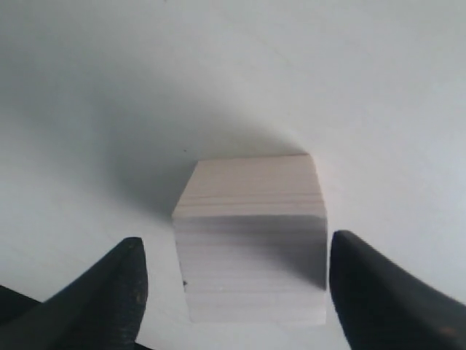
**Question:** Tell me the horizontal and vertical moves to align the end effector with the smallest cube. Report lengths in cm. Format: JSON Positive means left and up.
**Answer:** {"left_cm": -0.4, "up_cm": 2.0}

